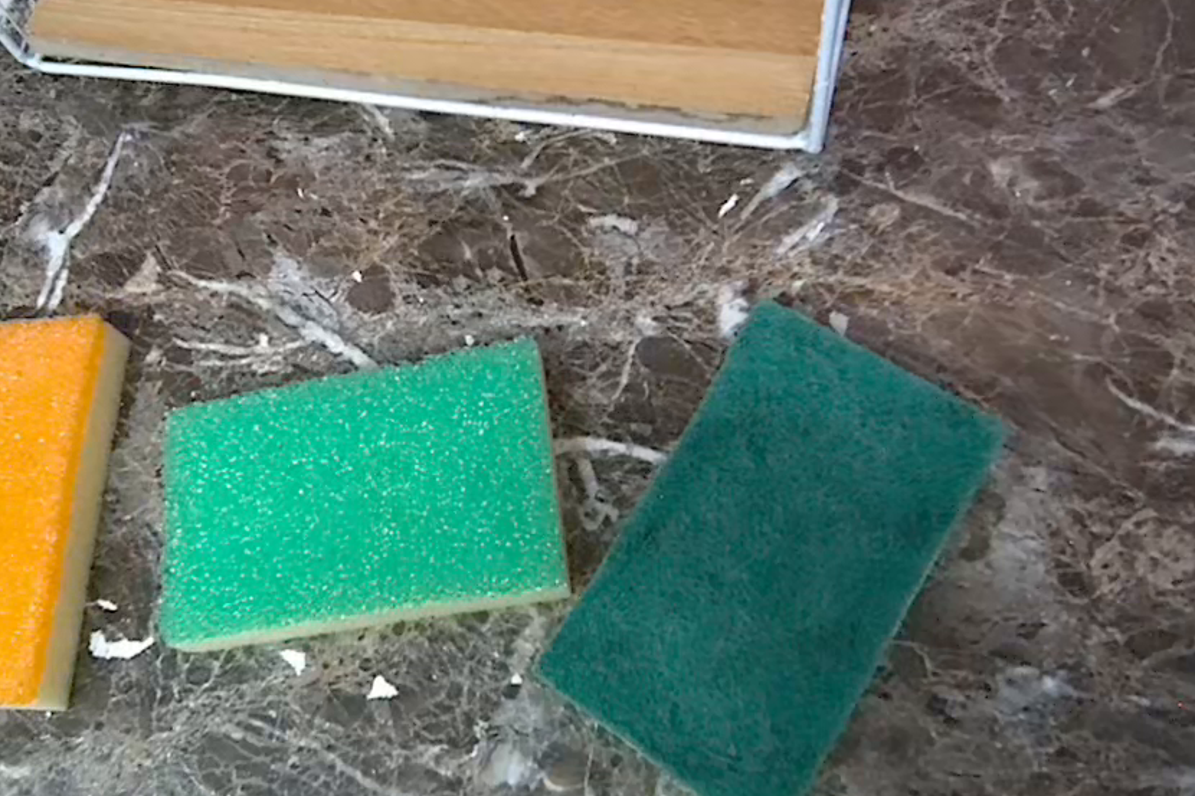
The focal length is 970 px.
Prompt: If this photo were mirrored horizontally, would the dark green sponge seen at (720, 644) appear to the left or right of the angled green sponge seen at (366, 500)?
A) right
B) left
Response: B) left

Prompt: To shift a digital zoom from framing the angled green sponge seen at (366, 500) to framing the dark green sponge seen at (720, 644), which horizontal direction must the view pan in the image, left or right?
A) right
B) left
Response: A) right

